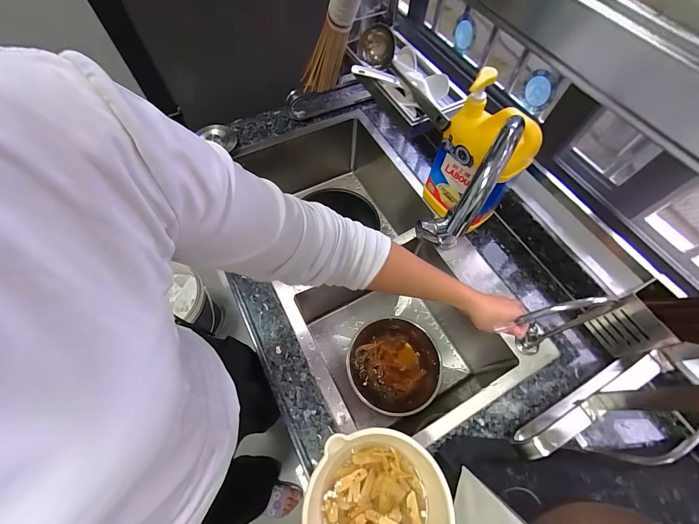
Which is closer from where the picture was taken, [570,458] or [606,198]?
[570,458]

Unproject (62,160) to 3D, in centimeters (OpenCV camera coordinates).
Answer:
(-14.1, -5.0, 14.9)

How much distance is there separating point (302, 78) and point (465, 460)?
842 millimetres

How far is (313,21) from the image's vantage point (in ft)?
1.954

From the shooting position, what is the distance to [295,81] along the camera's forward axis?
73.9 centimetres

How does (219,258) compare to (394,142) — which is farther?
(394,142)

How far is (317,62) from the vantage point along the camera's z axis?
2.201ft

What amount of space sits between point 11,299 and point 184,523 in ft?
1.060

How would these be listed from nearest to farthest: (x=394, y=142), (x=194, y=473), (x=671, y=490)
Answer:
1. (x=194, y=473)
2. (x=671, y=490)
3. (x=394, y=142)

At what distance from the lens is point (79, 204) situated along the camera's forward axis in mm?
155

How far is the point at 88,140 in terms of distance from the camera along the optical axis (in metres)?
0.155

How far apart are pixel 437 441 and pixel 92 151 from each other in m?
0.546

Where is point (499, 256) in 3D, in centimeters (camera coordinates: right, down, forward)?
(31.8, -1.1, 63.8)

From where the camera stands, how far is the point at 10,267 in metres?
0.140

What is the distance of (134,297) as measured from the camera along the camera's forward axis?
18.1 centimetres

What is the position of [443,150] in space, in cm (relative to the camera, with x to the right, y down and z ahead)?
(17.5, -20.9, 56.3)

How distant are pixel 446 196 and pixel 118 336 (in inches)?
22.96

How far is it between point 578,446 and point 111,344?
63.1cm

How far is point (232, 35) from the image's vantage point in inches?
26.18

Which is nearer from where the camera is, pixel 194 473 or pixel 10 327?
pixel 10 327

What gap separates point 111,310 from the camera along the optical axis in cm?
17.0

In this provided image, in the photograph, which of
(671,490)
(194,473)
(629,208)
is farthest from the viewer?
(629,208)

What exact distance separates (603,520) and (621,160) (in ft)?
2.028
